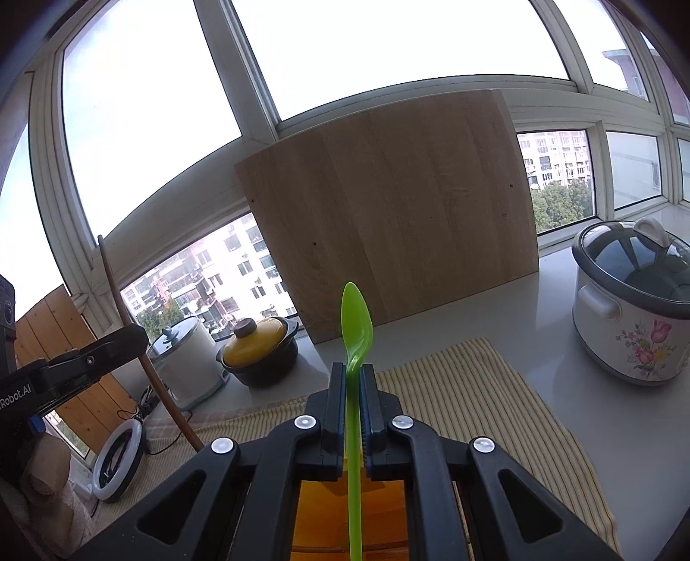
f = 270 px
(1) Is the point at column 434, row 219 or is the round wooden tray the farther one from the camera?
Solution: No round wooden tray in this image
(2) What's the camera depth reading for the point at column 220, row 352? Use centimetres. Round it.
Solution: 53
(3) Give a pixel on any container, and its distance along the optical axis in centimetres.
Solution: column 319, row 513, 20 centimeters
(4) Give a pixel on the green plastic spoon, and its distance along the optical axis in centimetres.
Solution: column 356, row 319, 14 centimeters
